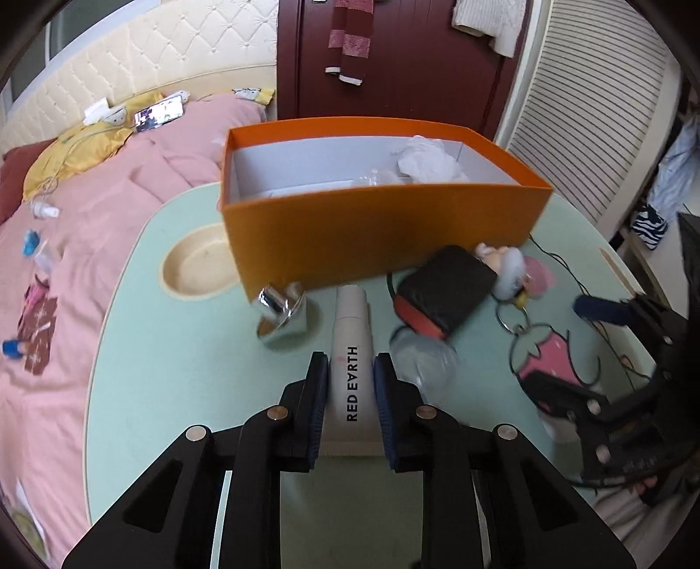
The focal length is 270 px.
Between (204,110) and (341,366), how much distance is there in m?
0.74

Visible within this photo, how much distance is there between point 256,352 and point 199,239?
0.13 metres

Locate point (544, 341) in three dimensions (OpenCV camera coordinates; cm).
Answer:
(13.6, 3.3, 14.9)

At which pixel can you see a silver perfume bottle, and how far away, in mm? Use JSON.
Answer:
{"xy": [282, 319], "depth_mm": 126}

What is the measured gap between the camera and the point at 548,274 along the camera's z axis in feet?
0.64

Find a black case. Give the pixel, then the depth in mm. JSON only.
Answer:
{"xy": [446, 287], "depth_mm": 136}

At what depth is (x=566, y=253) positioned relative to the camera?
0.22 metres

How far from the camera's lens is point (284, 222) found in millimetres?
118

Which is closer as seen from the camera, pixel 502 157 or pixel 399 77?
pixel 502 157

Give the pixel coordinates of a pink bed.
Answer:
(65, 244)

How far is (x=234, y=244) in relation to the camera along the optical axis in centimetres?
11.8

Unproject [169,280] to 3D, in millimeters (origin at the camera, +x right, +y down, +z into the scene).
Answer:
(-132, -9, 167)

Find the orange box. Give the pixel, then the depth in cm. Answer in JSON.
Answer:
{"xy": [385, 218], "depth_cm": 13.3}

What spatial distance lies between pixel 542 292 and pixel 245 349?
0.21 meters

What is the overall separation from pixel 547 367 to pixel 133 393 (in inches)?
9.97

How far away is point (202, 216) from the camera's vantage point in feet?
0.69

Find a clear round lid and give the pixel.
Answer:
(424, 363)

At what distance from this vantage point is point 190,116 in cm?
50.8

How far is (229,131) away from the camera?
0.545 ft

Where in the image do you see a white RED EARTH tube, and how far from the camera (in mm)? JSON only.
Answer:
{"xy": [352, 350], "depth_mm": 120}

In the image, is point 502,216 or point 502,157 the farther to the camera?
point 502,157

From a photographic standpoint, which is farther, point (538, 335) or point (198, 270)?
point (198, 270)

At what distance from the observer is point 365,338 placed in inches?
5.00
